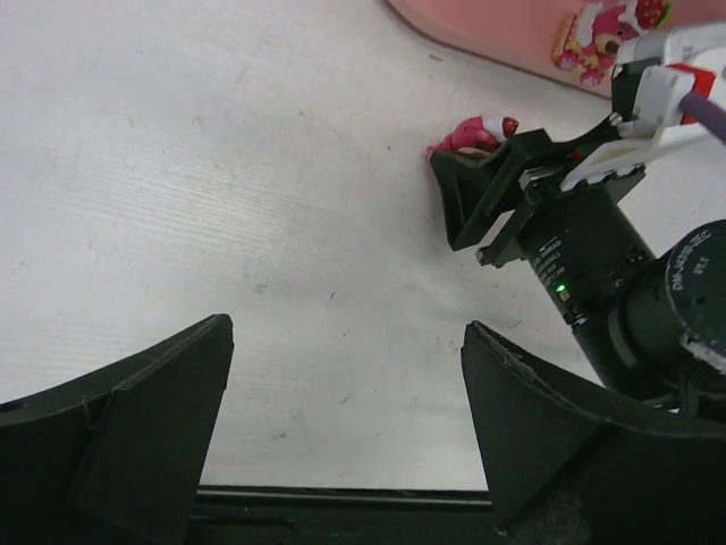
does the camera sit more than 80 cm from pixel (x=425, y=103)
No.
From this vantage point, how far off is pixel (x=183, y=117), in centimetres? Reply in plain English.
From where the picture was taken, pixel (x=183, y=117) is about 29.5 cm away.
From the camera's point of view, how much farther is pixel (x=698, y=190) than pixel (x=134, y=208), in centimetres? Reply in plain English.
Seen from the camera, pixel (x=698, y=190) lies further off than pixel (x=134, y=208) by about 17.2 cm.
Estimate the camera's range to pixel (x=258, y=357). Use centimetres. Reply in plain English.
Pixel (x=258, y=357) lies at roughly 31.2 cm from the camera.
